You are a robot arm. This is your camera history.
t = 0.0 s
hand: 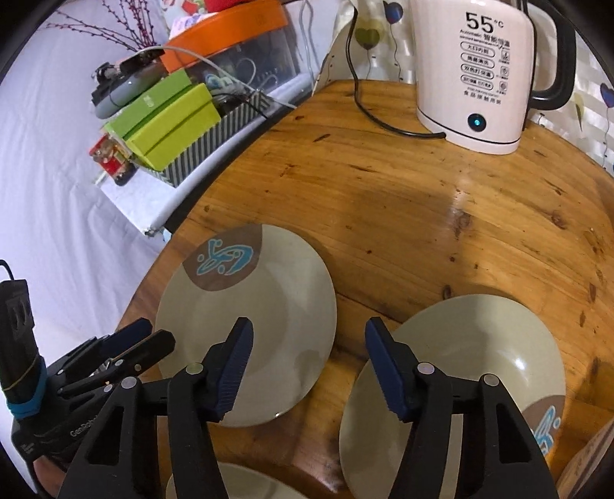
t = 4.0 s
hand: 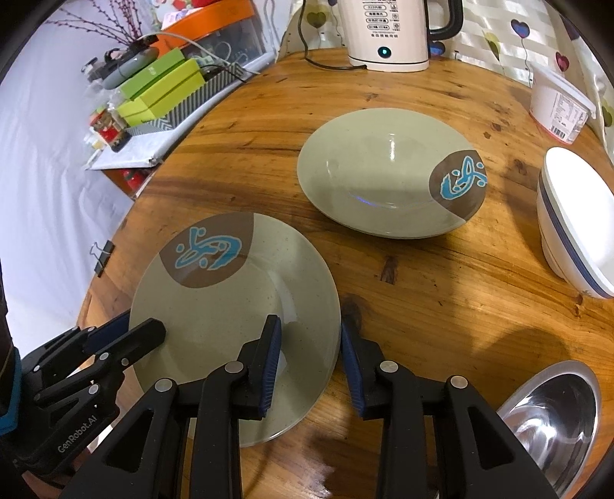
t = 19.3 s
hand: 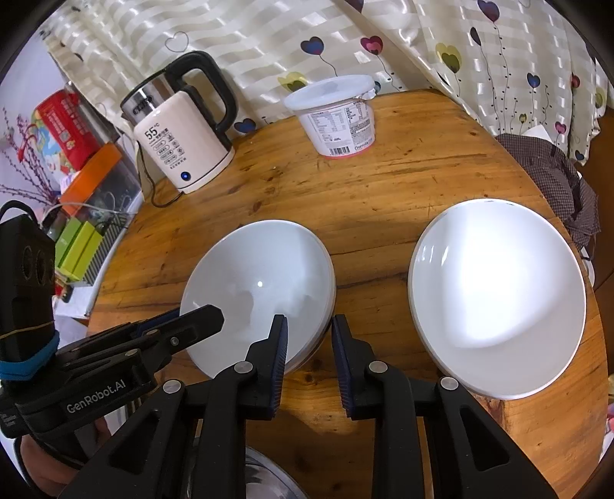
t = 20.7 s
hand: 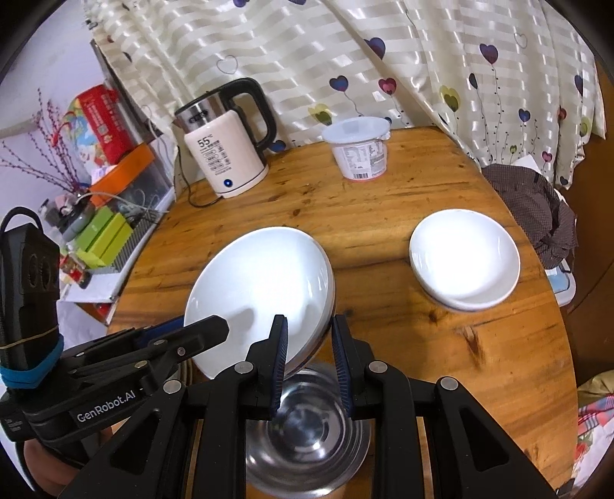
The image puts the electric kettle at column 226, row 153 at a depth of 17 inches.
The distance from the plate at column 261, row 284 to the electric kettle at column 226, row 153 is 14 inches.
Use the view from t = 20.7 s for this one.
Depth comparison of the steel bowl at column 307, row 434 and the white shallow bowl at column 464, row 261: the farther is the white shallow bowl.
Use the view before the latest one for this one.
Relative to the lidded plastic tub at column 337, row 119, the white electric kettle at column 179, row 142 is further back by 4 inches.
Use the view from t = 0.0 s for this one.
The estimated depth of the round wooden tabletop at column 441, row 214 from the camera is 6 inches.
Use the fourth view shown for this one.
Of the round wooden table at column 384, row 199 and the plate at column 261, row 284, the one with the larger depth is the round wooden table.
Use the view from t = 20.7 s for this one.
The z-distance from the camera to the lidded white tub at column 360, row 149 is 13 inches.
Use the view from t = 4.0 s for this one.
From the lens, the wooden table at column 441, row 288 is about 5 inches away.
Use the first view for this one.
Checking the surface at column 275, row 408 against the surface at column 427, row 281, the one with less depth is the surface at column 275, row 408.
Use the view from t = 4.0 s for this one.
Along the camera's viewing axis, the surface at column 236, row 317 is 5 inches out.
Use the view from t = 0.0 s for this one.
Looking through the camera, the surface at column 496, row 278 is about 5 inches away.
